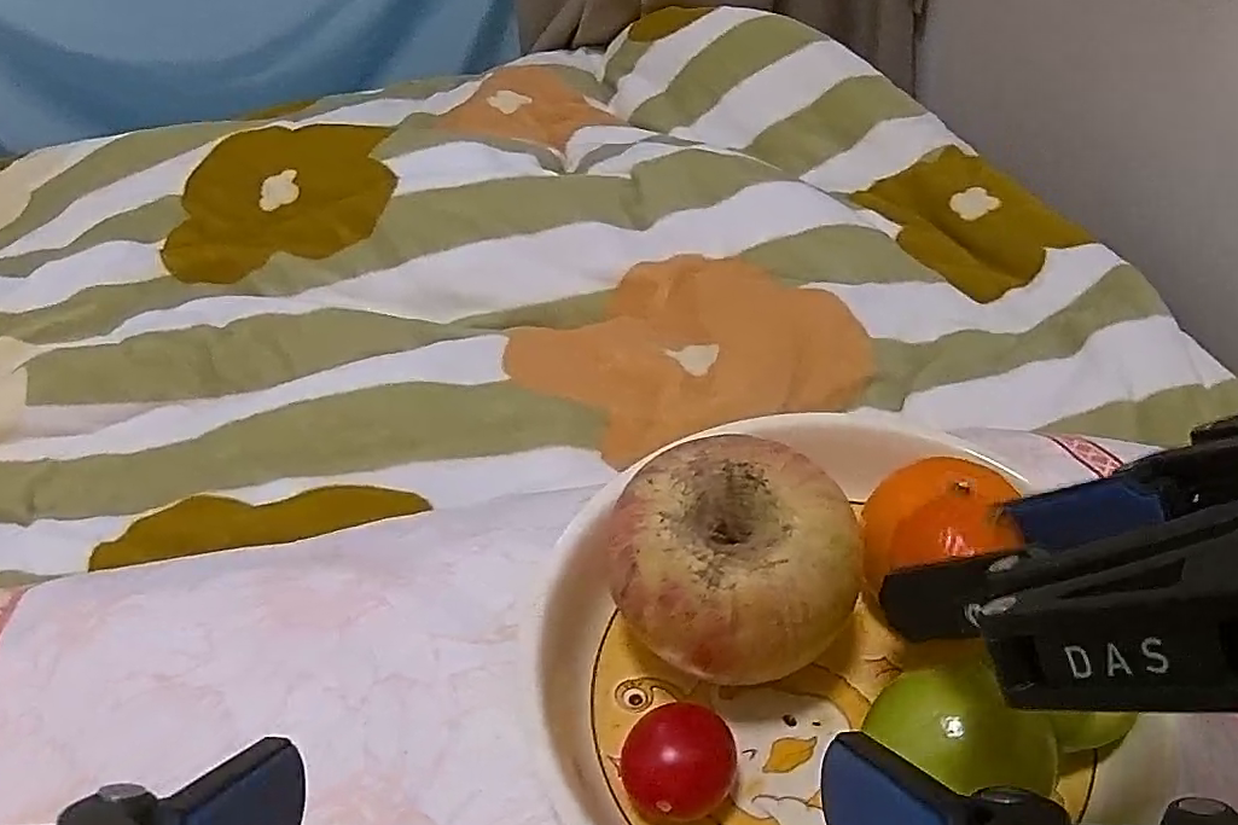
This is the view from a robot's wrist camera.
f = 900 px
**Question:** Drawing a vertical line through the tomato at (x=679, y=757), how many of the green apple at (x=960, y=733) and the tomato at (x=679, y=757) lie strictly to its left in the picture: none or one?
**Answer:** none

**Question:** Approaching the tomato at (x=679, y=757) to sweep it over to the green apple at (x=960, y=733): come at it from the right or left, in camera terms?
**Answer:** left

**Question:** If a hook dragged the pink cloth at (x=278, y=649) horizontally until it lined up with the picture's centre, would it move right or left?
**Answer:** right

